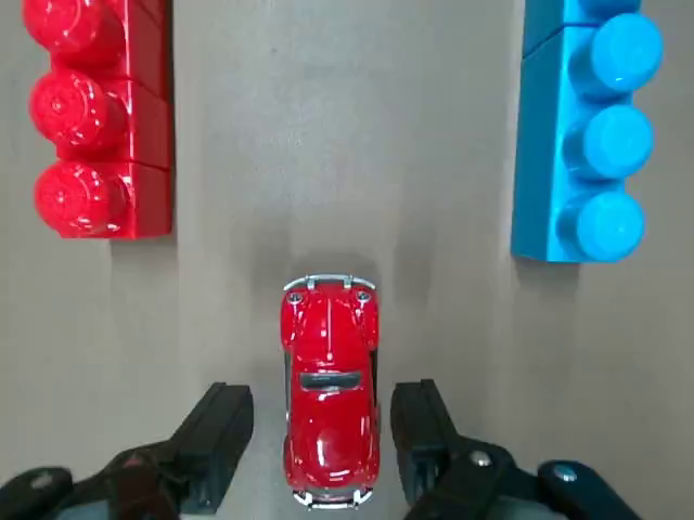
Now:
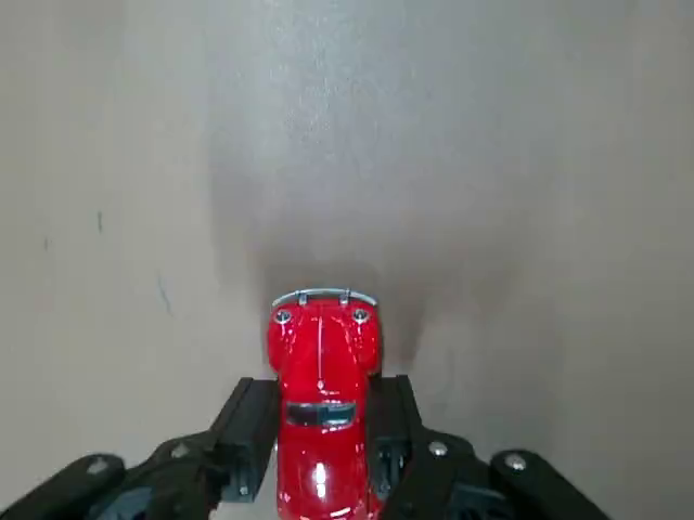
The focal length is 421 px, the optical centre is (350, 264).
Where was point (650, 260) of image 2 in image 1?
out of view
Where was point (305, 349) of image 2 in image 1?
moved
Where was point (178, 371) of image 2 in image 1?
out of view
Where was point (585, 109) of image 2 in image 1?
[533, 434]
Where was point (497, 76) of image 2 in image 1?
[470, 410]
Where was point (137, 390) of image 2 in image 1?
out of view
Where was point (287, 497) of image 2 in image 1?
moved
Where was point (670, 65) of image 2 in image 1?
[592, 406]
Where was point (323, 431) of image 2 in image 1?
moved
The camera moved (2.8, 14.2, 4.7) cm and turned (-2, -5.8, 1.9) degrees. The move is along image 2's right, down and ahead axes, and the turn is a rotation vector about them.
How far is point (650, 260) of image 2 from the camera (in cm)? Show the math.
Same point in image 1: out of view, so can't triangulate
Depth ≈ 17.5 cm
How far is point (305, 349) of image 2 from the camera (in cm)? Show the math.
Same point in image 1: it moved, so can't triangulate
Depth ≈ 14.2 cm
